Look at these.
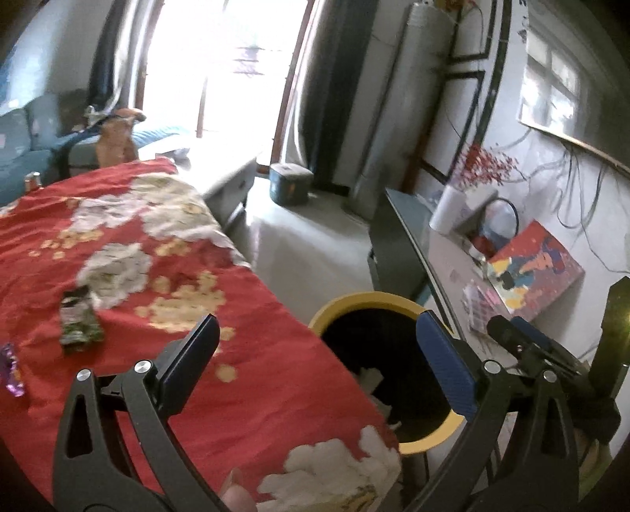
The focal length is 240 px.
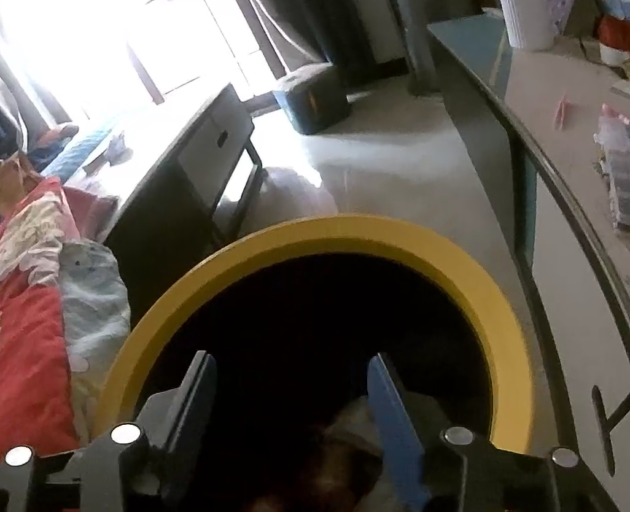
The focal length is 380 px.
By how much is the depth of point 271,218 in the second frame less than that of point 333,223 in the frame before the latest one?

0.40 meters

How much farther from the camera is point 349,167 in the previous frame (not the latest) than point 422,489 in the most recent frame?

1.89 meters

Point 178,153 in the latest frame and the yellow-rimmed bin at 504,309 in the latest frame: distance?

0.98 meters

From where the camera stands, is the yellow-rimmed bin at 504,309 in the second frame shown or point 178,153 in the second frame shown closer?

the yellow-rimmed bin at 504,309 in the second frame shown

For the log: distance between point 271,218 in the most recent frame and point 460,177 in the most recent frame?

0.64 meters

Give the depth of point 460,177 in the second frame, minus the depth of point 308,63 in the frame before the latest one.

-0.29 meters

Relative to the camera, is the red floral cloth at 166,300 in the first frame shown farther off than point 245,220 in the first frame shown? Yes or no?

no

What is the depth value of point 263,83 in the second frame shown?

2.10 meters

